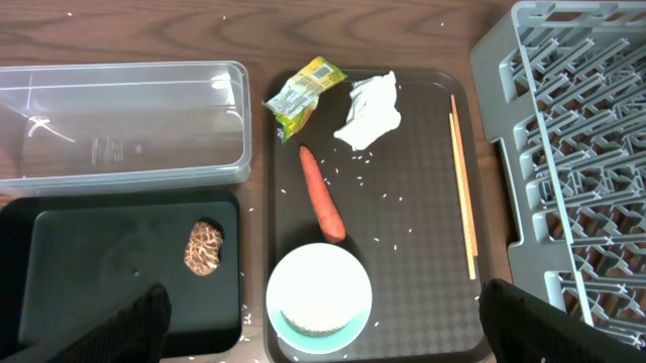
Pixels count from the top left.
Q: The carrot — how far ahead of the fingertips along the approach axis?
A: 30.6 centimeters.
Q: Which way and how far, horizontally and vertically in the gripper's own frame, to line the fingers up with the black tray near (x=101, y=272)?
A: 27.3 centimeters left, 20.2 centimeters down.
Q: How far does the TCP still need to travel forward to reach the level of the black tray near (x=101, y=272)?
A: 23.6 centimeters.
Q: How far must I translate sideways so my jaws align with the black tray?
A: 27.3 centimeters left.
